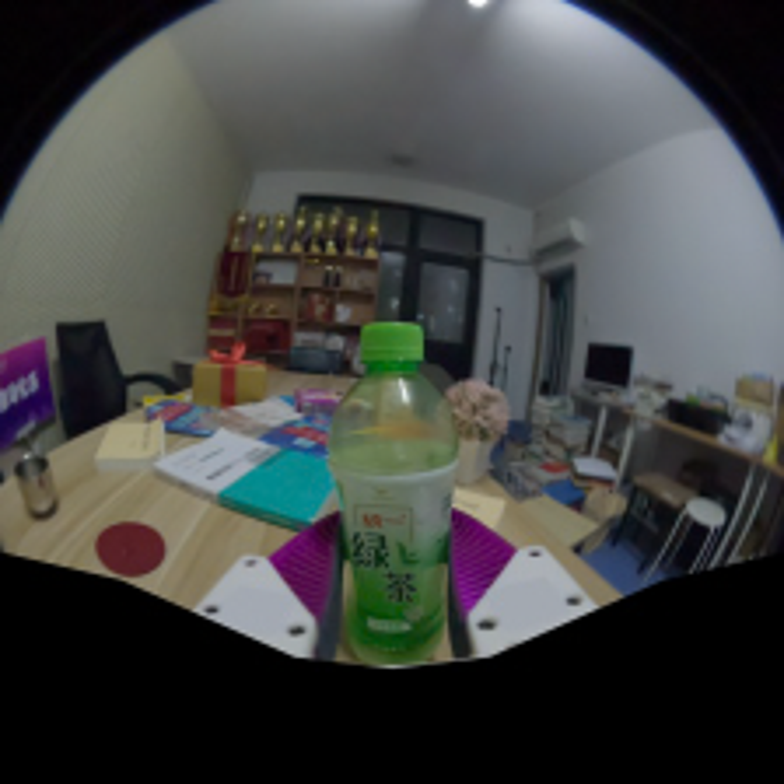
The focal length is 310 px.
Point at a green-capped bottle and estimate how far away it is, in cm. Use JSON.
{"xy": [393, 498], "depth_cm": 9.9}
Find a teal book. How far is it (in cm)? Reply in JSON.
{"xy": [281, 484], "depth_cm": 34.9}
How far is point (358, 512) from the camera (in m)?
0.103
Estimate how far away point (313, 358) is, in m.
2.145
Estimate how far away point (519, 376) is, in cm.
374.2
